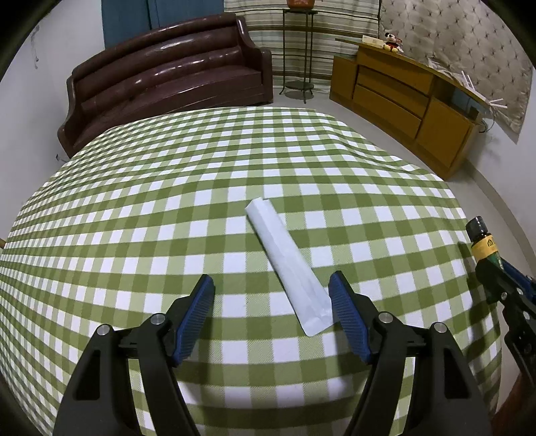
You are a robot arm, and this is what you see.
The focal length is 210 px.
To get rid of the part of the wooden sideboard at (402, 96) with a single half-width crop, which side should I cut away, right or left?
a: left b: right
b: right
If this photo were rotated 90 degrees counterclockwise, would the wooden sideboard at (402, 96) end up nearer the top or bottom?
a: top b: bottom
a: top
